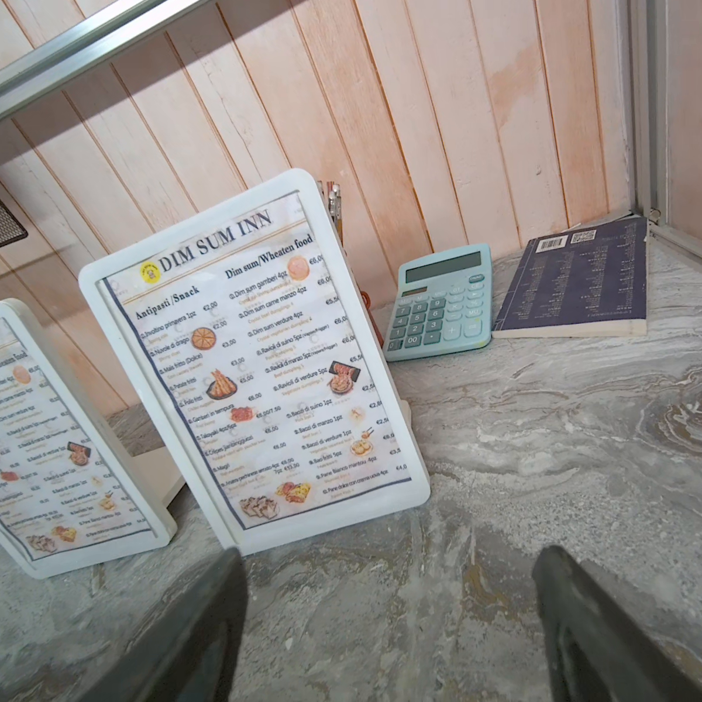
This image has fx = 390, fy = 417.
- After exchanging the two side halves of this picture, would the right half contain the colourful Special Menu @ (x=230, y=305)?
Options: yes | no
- yes
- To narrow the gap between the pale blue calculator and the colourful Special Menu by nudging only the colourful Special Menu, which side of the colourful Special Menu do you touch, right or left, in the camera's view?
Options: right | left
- left
